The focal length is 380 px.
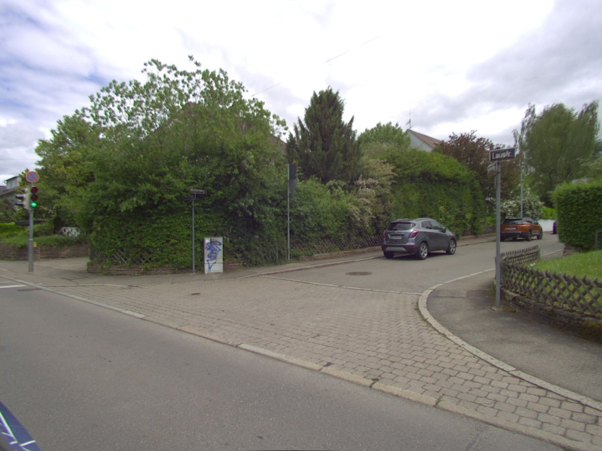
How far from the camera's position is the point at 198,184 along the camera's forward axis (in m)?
12.2

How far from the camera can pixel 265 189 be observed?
1413 cm

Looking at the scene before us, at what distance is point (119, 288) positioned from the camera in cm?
1039

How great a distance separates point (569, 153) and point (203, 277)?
4456 cm

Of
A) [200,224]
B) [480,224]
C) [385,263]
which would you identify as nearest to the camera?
[200,224]

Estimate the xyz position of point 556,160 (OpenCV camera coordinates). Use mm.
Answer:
(28846, -7132, 42929)

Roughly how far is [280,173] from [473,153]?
18.5 metres

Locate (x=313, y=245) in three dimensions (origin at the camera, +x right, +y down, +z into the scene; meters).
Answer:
(0.50, 0.83, 15.54)

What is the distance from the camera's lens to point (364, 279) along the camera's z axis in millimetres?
10907

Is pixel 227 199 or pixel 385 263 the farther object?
pixel 385 263

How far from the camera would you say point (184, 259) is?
1224cm

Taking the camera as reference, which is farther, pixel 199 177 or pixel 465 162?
pixel 465 162

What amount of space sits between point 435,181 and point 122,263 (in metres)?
18.1

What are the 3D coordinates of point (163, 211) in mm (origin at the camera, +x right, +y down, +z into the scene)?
(-4465, -428, 12108)

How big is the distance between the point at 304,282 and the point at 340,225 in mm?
6241

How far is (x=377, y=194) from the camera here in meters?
19.1

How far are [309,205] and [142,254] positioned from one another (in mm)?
6460

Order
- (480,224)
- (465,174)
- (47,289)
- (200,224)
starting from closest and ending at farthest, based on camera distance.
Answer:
(47,289) → (200,224) → (465,174) → (480,224)

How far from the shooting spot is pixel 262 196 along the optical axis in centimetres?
1293

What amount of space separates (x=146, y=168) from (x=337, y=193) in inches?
340

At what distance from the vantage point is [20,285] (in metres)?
11.6

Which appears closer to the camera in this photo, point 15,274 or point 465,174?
point 15,274

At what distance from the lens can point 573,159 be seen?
135ft
